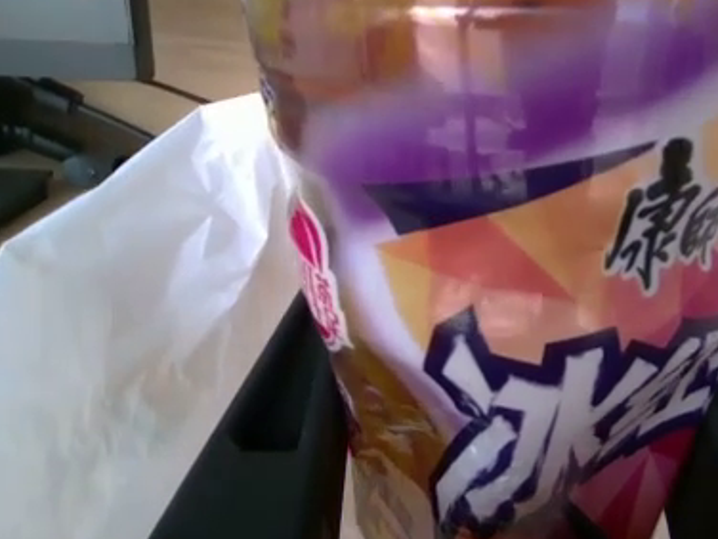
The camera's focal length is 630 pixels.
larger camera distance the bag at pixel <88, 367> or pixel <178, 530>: The bag at pixel <88, 367>
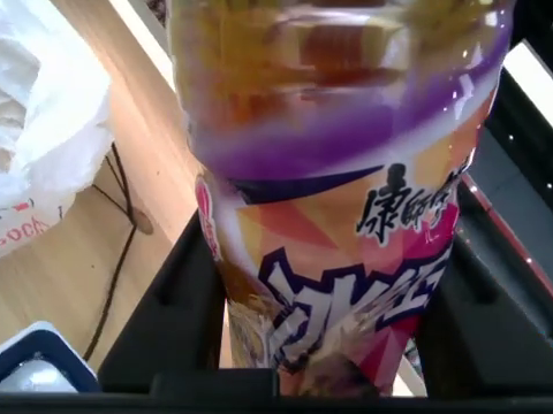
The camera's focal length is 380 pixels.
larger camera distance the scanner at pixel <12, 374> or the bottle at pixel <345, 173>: The scanner
